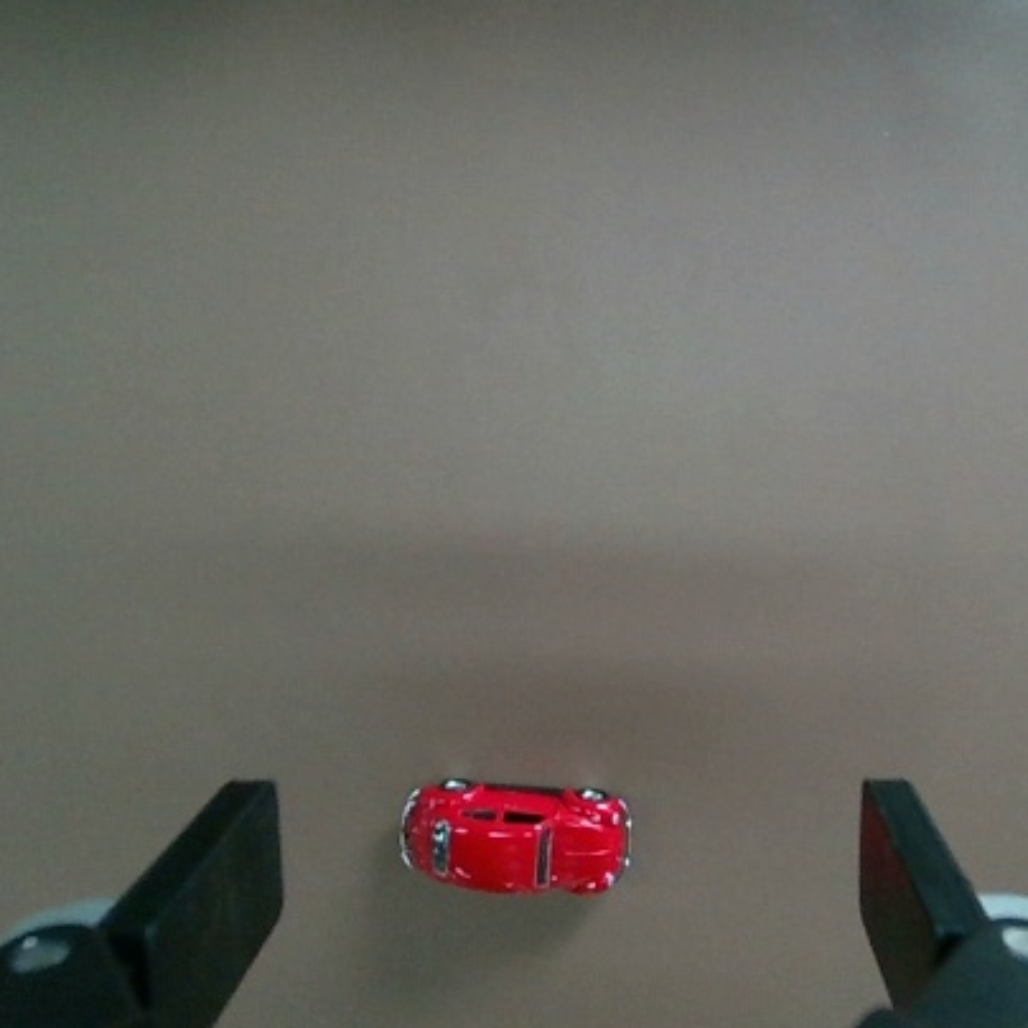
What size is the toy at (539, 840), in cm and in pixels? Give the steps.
Real span ≈ 11.2 cm
Endpoints: (400, 830), (628, 847)
Span in the image = √((628 - 400)² + (847 - 830)²) = 229 px
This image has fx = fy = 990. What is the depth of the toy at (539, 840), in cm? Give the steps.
Distance from the camera = focal length · real span / span in the image = 990 · 11.2 / 229 = 48.4 cm
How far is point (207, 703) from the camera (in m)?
0.50
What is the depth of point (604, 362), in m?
0.50
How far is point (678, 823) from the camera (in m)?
0.50
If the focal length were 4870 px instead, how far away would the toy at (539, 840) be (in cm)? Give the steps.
Distance from the camera = focal length · real span / span in the image = 4870 · 11.2 / 229 = 238.2 cm
